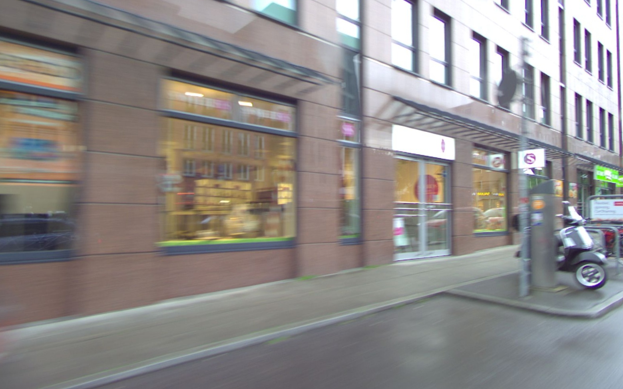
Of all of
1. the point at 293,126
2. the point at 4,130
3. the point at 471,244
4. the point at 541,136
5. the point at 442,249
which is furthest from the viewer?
the point at 541,136

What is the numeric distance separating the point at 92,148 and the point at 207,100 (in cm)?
196

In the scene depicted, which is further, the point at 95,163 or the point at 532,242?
the point at 532,242

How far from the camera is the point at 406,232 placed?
9.95 metres

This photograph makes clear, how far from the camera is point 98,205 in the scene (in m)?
5.29

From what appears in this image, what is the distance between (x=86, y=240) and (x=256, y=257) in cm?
268

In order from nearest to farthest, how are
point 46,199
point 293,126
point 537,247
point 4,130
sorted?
point 4,130 → point 46,199 → point 537,247 → point 293,126

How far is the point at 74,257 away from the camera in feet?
17.0

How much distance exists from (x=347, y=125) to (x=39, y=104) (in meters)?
6.69

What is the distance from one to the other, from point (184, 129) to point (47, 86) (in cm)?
569

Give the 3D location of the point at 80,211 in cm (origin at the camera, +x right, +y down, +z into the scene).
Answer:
(-303, 21, 526)

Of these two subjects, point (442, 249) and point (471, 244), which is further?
point (471, 244)

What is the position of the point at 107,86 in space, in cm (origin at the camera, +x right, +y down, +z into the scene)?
(-276, -141, 543)

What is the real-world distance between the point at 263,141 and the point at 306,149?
5053 millimetres

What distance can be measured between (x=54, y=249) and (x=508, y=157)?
12.9 metres

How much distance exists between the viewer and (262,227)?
396 inches

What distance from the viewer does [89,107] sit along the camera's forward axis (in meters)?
5.27

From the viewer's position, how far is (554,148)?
13719 mm

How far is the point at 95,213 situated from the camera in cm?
526

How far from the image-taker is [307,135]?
7.57m

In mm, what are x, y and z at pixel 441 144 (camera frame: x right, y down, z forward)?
(3487, -1289, 10590)

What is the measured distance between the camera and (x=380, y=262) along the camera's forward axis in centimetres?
875

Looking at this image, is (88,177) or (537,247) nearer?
(88,177)
